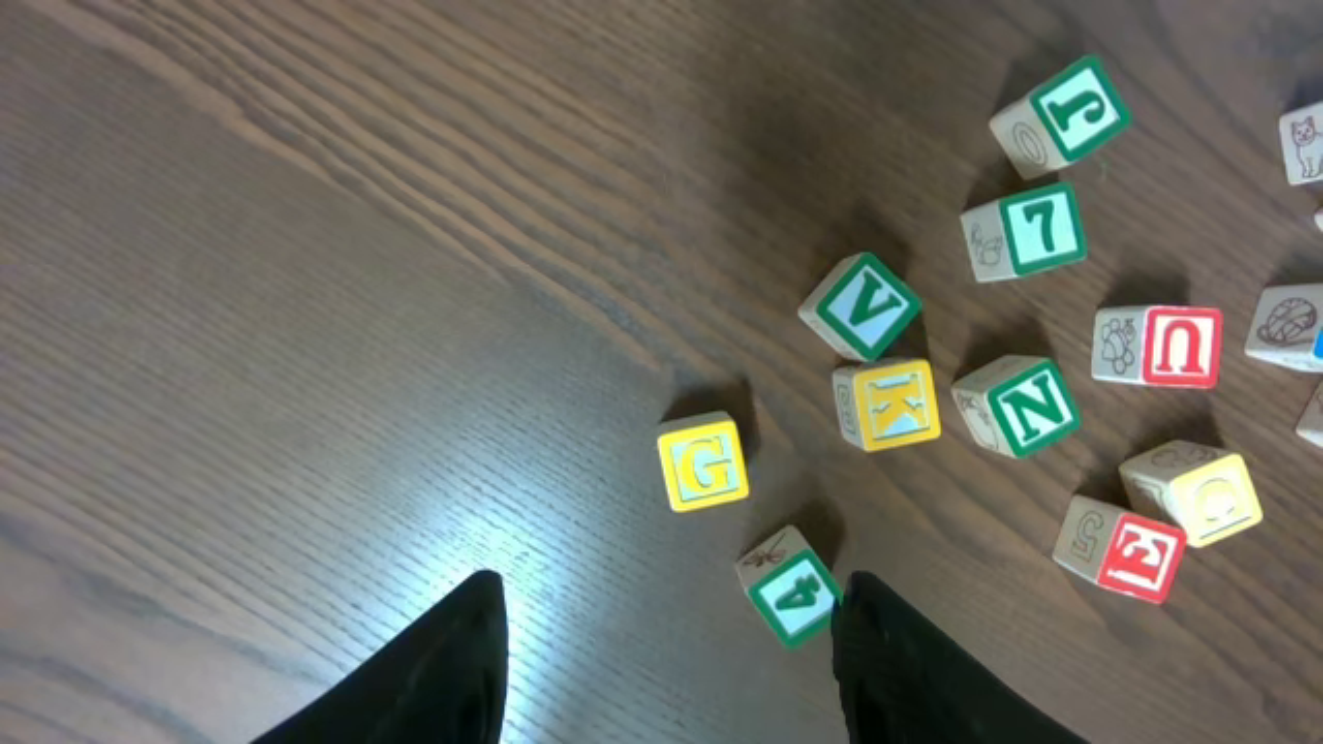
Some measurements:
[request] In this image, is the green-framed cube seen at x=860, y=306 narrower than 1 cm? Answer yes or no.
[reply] No.
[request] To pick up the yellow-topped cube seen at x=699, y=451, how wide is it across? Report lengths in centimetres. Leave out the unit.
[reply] 2.9
